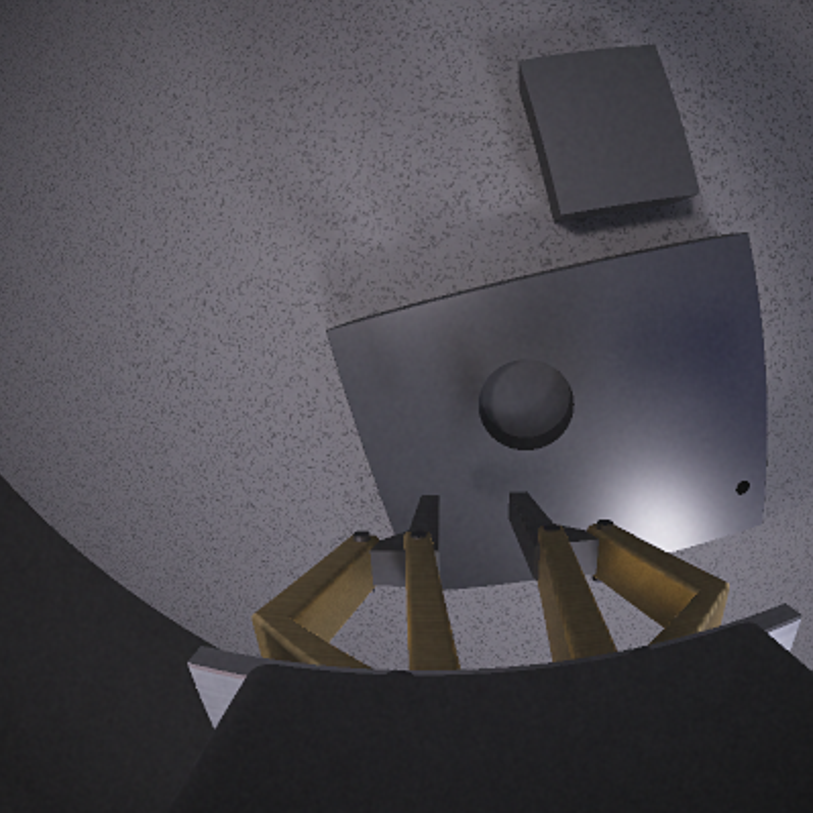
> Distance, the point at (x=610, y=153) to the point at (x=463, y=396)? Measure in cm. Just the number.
12
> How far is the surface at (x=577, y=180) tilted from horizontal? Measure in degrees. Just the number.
0
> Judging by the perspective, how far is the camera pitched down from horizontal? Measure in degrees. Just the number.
66
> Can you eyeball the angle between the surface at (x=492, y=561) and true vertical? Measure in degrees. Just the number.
90
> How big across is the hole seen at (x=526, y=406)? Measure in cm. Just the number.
4
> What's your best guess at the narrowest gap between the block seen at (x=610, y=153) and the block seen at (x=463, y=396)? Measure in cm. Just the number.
2
